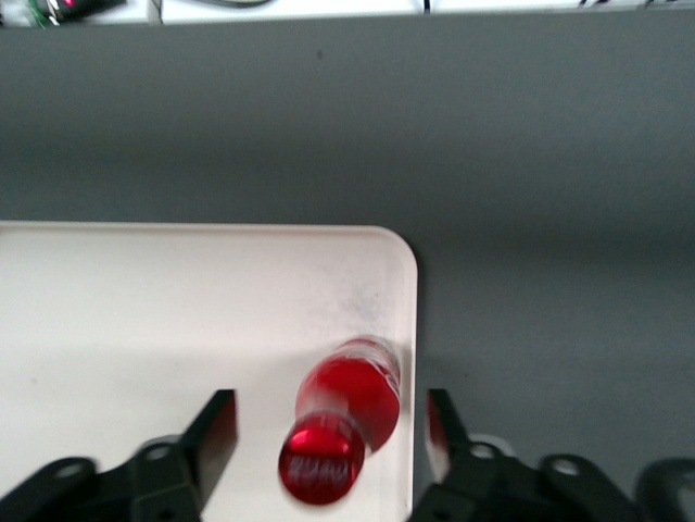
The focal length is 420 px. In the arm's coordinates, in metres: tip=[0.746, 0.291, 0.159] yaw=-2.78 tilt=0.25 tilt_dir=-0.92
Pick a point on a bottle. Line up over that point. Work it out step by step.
Bottle: at (342, 415)
Going straight down, the gripper lands at: (340, 382)
Offset right in the picture ≈ 0.004 m
Offset up in the picture ≈ -0.008 m
Picture right, in the arm's axes = (cos(yaw), sin(yaw)) = (cos(-2.78), sin(-2.78)) = (-0.935, -0.354)
Picture up, in the arm's axes = (-sin(yaw), cos(yaw)) = (0.354, -0.935)
Move = offset right × picture right + offset up × picture up = 0.004 × (-0.935, -0.354) + (-0.008) × (0.354, -0.935) = (-0.007, 0.006) m
Target = tip + move = (0.746, 0.291) + (-0.007, 0.006) = (0.739, 0.297) m
Distance to move = √((-0.007)² + 0.006²) = 0.009 m
Lined up before the move (within 0.02 m)? 0.009 < 0.02, so yes
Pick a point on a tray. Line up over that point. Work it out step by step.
Tray: at (164, 327)
Going straight down, the gripper lands at: (340, 382)
Offset right in the picture ≈ -0.152 m
Offset up in the picture ≈ 0.023 m
Picture right, in the arm's axes = (cos(yaw), sin(yaw)) = (cos(-2.78), sin(-2.78)) = (-0.935, -0.354)
Picture up, in the arm's axes = (-sin(yaw), cos(yaw)) = (0.354, -0.935)
Move = offset right × picture right + offset up × picture up = -0.152 × (-0.935, -0.354) + 0.023 × (0.354, -0.935) = (0.150, 0.032) m
Target = tip + move = (0.746, 0.291) + (0.150, 0.032) = (0.896, 0.323) m
Distance to move = √(0.150² + 0.032²) = 0.153 m
Lined up before the move (within 0.02 m)? 0.153 ≥ 0.02, so no
